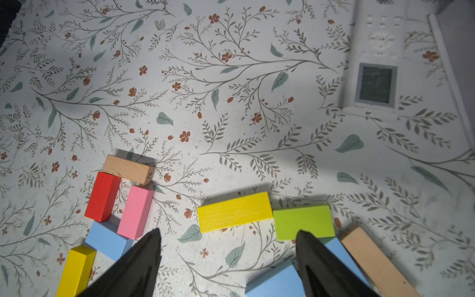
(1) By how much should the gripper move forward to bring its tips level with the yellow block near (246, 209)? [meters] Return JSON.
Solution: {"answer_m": 0.083}
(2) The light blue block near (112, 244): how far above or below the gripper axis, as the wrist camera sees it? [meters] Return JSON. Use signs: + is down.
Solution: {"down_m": 0.120}
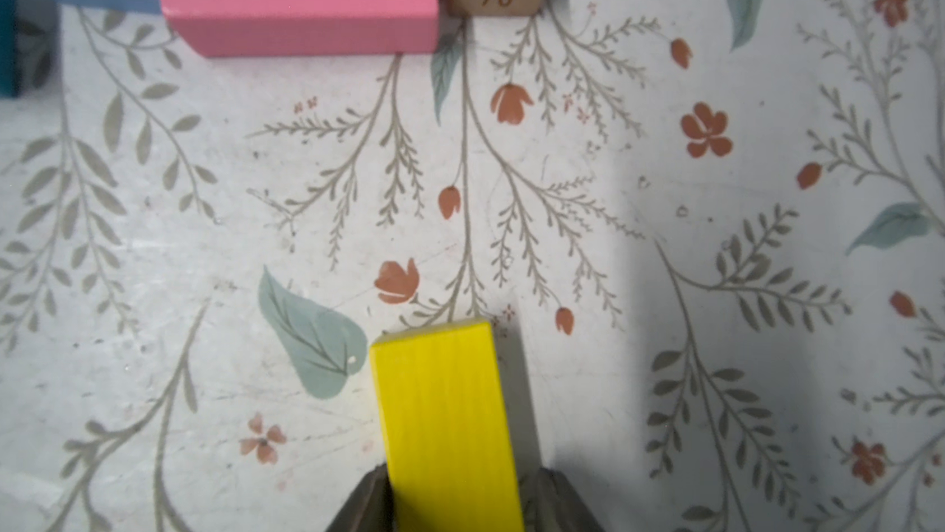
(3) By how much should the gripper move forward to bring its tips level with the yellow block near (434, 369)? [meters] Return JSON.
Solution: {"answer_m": 0.005}
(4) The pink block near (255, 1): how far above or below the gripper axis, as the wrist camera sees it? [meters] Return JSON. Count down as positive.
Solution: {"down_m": -0.102}
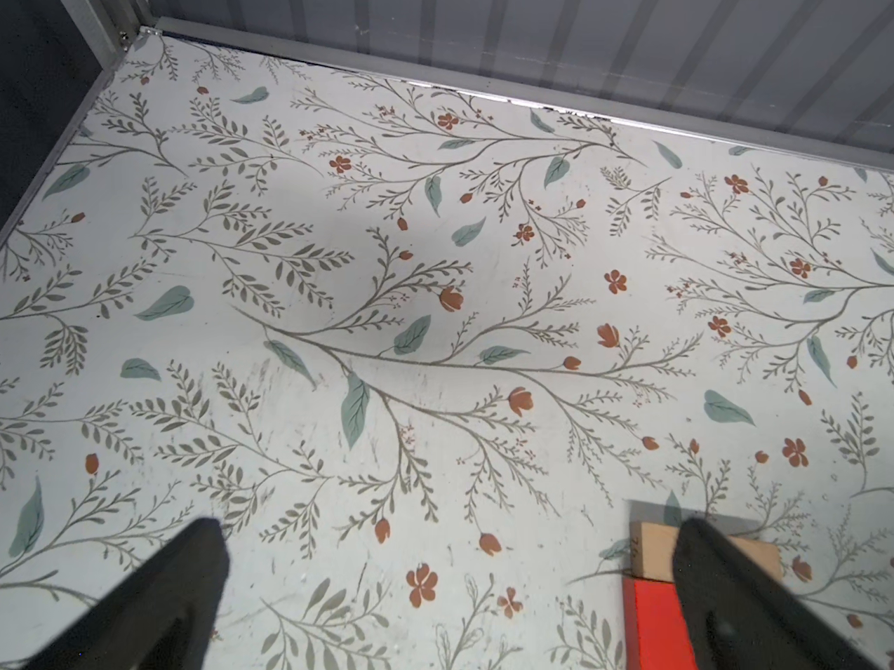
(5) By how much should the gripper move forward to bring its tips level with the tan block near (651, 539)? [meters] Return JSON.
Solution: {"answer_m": 0.099}
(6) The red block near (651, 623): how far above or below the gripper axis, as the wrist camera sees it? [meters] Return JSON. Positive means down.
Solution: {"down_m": 0.158}
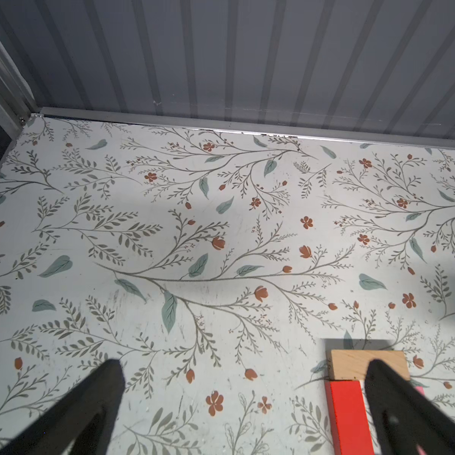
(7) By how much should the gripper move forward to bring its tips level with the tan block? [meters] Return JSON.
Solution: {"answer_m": 0.100}
